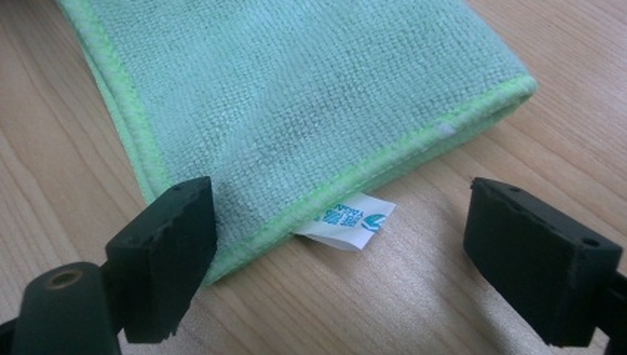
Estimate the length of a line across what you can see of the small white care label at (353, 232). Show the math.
True size ≈ 1.4 cm
Edges: (335, 204), (363, 248)
Size in the image = √((363 - 335)² + (248 - 204)²) = 52 px
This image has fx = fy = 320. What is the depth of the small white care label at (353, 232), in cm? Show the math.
Depth = focal length · true size / size in the image = 320 · 1.4 / 52 = 8.6 cm
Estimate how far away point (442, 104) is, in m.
0.09
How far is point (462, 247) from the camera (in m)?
0.10
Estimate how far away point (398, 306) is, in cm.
9.5
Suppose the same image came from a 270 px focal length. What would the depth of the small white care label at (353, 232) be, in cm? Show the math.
Depth = focal length · true size / size in the image = 270 · 1.4 / 52 = 7.3 cm
